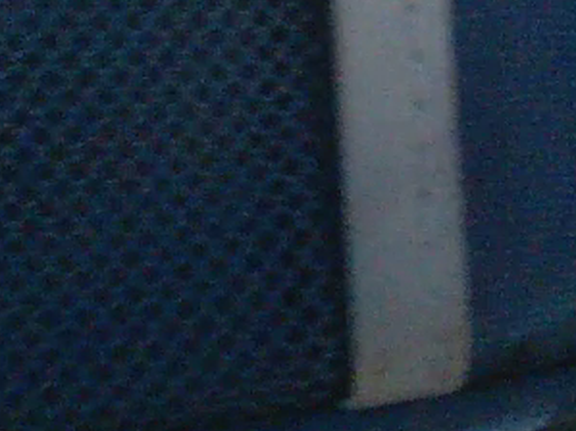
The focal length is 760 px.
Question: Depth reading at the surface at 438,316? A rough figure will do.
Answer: 6 centimetres.

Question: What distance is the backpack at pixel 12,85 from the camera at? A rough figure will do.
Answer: 6 centimetres.

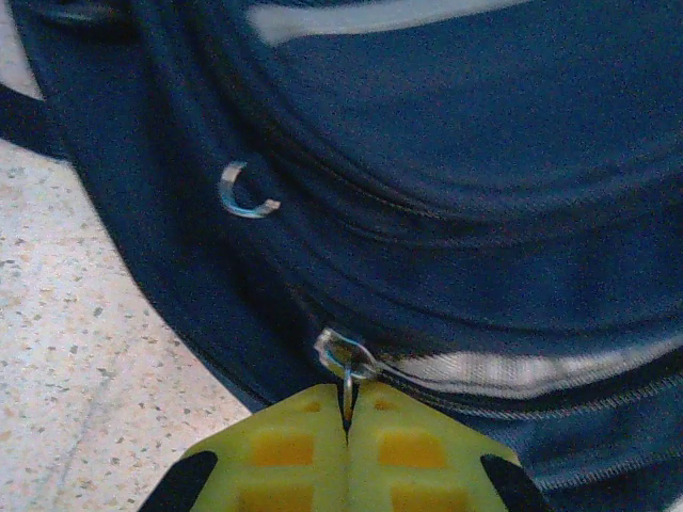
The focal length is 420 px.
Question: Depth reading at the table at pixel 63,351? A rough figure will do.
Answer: 18 centimetres.

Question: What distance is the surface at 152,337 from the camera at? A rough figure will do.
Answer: 19 centimetres.

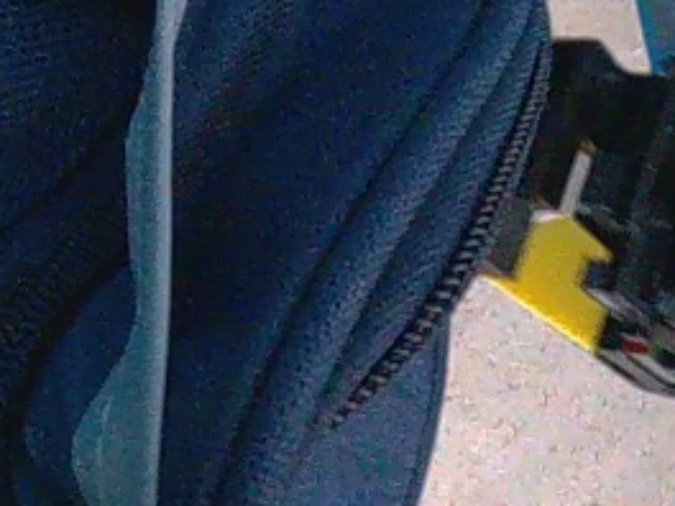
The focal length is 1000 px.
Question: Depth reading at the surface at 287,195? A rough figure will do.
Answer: 10 centimetres.

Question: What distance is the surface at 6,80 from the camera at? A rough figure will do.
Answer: 14 centimetres.

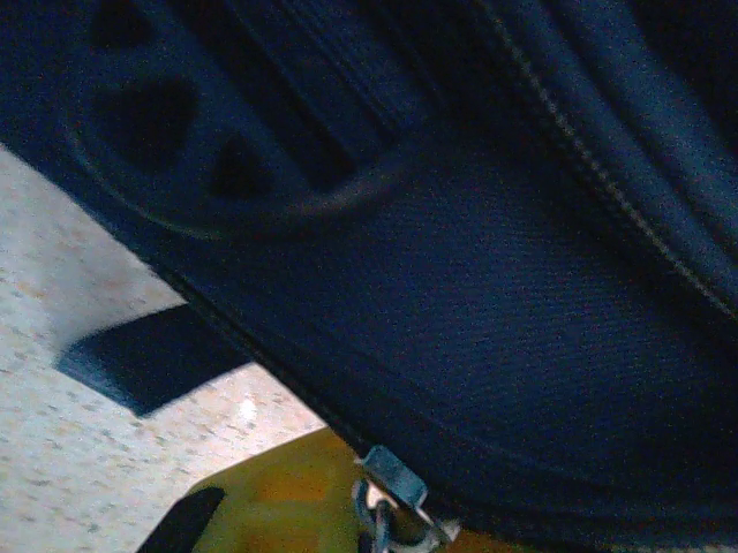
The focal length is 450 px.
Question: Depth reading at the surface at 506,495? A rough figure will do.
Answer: 6 centimetres.

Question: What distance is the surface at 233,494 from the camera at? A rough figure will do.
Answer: 6 centimetres.

